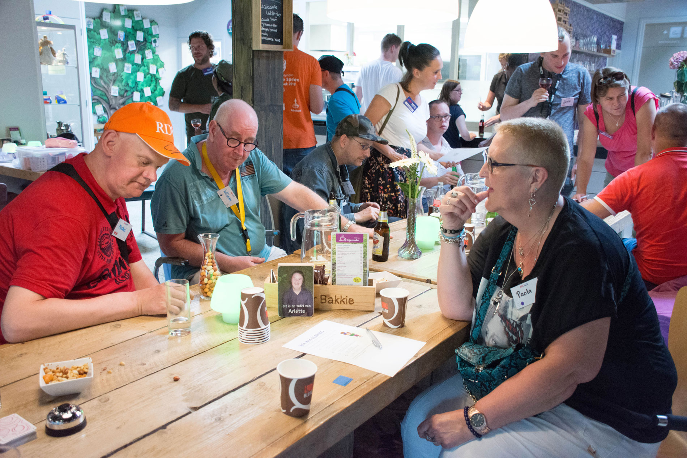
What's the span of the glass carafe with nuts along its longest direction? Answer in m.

Around 0.18 m.

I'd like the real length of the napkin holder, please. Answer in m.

Around 0.29 m.

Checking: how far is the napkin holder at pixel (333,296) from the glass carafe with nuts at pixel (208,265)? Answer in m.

Around 0.35 m.

